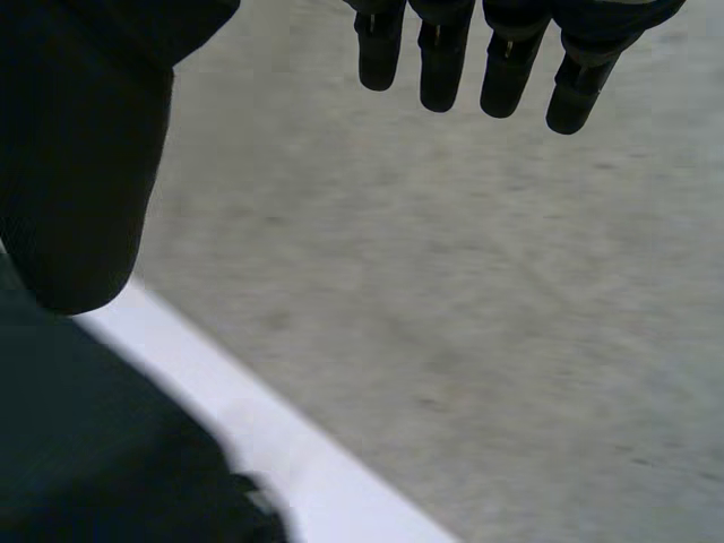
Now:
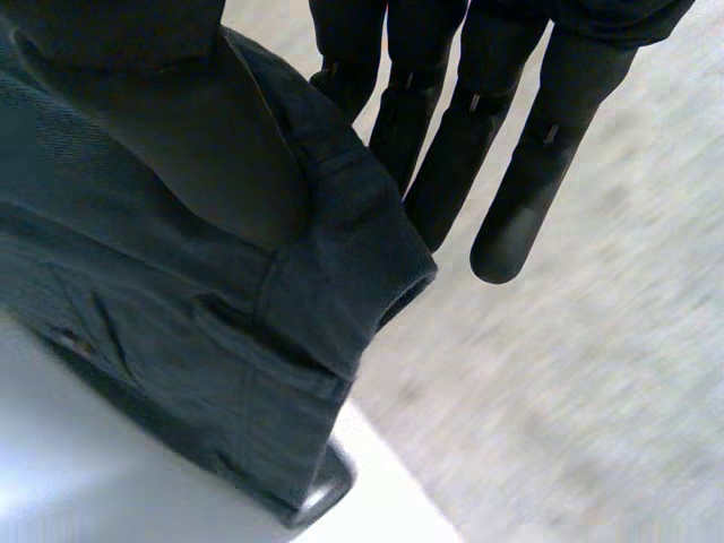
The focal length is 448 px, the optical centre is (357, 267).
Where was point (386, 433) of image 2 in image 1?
[256, 364]
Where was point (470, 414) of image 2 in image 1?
[333, 328]
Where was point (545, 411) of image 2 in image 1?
[400, 310]
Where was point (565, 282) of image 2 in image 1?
[401, 186]
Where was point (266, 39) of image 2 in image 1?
out of view
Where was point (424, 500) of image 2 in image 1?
[303, 417]
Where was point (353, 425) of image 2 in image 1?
[220, 364]
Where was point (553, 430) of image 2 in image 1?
[409, 326]
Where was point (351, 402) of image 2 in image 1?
[216, 342]
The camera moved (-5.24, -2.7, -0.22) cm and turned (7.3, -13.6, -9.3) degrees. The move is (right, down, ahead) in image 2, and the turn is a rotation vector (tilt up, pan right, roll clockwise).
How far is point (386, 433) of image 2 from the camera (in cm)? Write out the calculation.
Match in image 1: (256, 364)
Lens distortion: small
Corrected for the turn = (256, 364) rotated by (-7.3, 13.6, 9.3) degrees = (343, 413)
Shift in x = 343 - 386 = -43 px
Pixels from centre = 343 - 357 = -14 px
Depth = (focal length * move right - pixels from centre * move ahead) / shift = (448 * (-5.24) - (-14) * (-0.22)) / (-43) = (-2347.52 - 3.08) / (-43) = -2350.6 / (-43) = 54.7 cm
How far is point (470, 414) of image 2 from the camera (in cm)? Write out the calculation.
Match in image 1: (333, 328)
Lens distortion: small
Corrected for the turn = (333, 328) rotated by (-7.3, 13.6, 9.3) degrees = (426, 393)
Shift in x = 426 - 470 = -44 px
Pixels from centre = 426 - 357 = 69 px
Depth = (focal length * move right - pixels from centre * move ahead) / shift = (448 * (-5.24) - 69 * (-0.22)) / (-44) = (-2347.52 - (-15.18)) / (-44) = -2332.34 / (-44) = 53.0 cm
